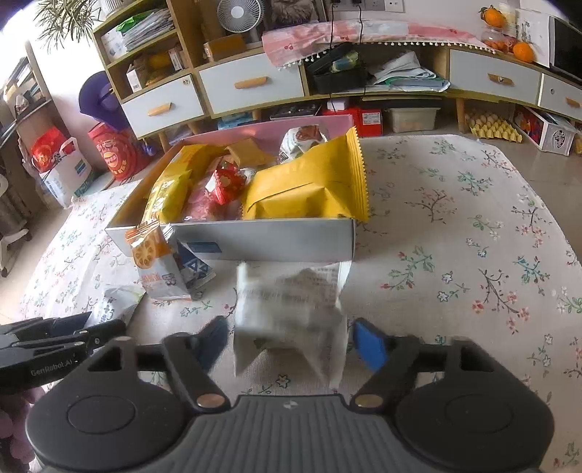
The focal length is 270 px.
measured depth of the white printed packet located at (291, 309)	12.8cm
depth of the box located at (273, 236)	20.1cm
depth to the small blue-and-white packet located at (196, 269)	21.8cm
distant one of the spot at (289, 63), the spot at (141, 321)	the spot at (289, 63)
the spot at (209, 120) z distance from camera	102.0cm
lens-to-spot at (366, 112) distance	88.3cm
depth at the spot at (212, 139)	34.8cm
farther target (the spot at (473, 334), the spot at (146, 156))	the spot at (146, 156)
